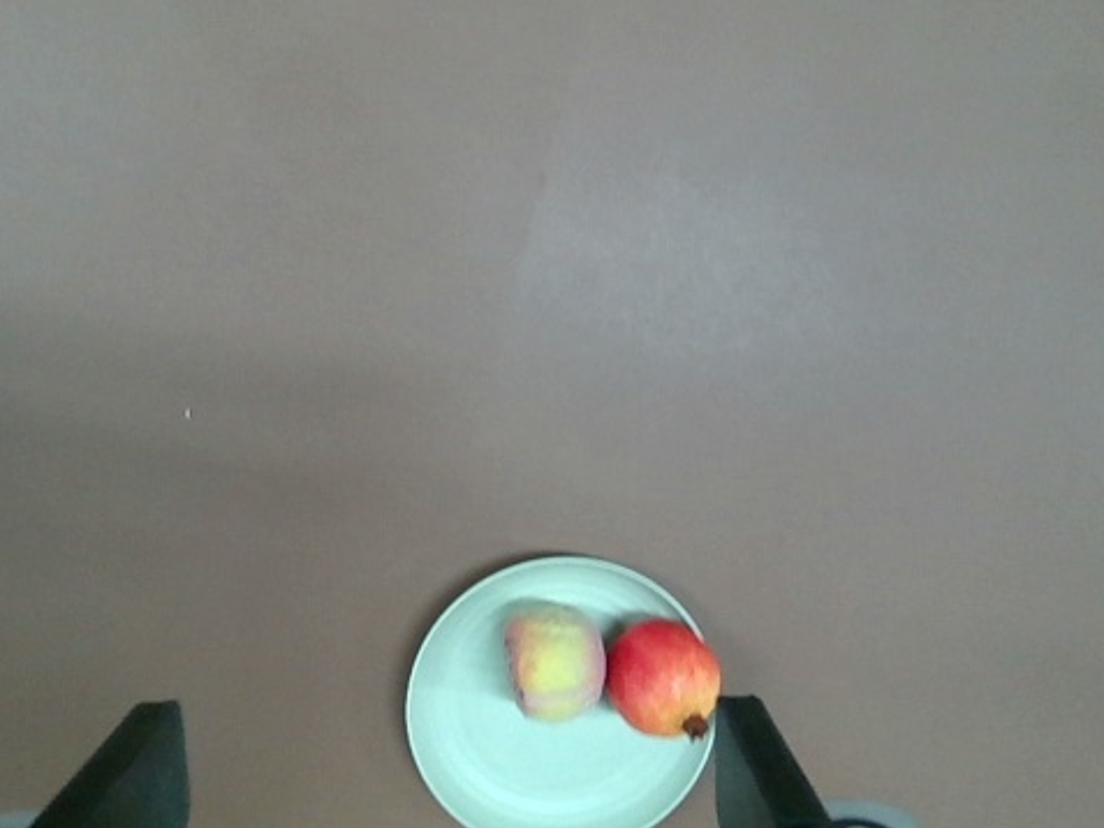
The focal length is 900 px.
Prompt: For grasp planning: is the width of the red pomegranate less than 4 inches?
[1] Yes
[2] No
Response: [1] Yes

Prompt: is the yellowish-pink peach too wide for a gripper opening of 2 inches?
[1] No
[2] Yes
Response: [2] Yes

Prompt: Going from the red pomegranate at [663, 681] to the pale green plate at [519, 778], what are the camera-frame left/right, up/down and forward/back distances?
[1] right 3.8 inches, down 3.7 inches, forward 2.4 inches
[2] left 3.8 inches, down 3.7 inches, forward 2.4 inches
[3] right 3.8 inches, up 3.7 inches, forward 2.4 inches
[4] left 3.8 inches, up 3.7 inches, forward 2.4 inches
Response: [2] left 3.8 inches, down 3.7 inches, forward 2.4 inches

